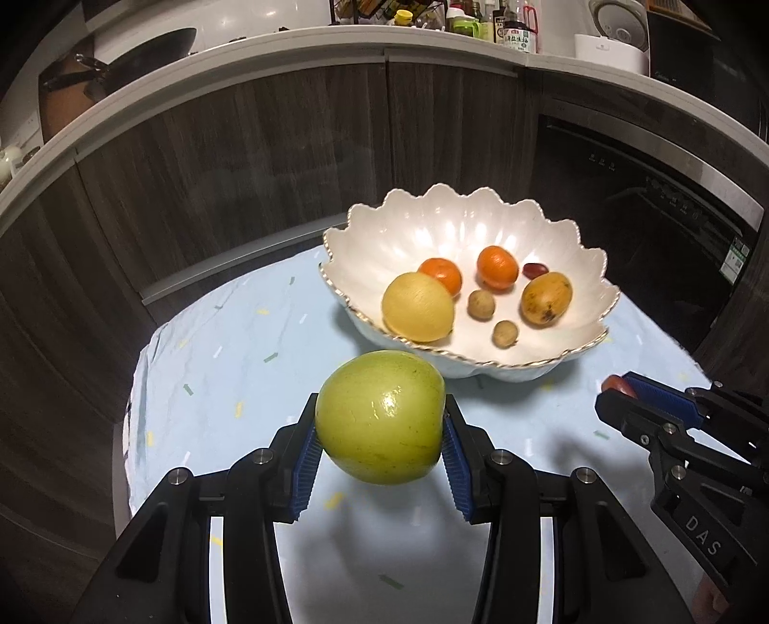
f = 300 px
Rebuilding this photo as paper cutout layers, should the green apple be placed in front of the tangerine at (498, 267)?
Yes
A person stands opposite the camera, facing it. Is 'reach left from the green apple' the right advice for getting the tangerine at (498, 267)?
Yes
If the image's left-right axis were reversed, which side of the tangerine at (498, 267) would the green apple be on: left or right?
Right
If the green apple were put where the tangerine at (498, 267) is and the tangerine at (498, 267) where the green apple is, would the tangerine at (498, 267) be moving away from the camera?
No
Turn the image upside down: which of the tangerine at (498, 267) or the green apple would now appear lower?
The tangerine
